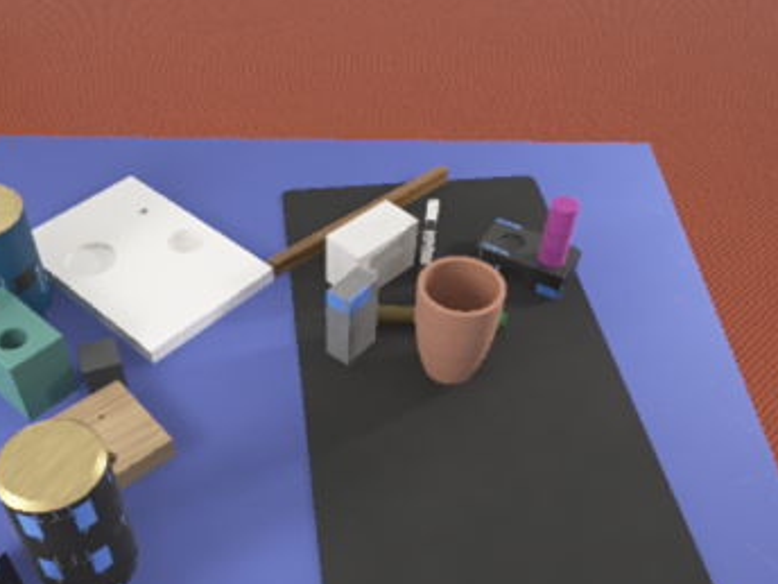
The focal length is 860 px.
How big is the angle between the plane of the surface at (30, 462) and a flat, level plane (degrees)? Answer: ~0 deg
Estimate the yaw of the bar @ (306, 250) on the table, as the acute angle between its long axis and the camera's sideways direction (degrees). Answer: ~44 deg
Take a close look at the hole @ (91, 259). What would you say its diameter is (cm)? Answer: ~4.6 cm
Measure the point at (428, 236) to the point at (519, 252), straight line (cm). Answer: ~8.8 cm
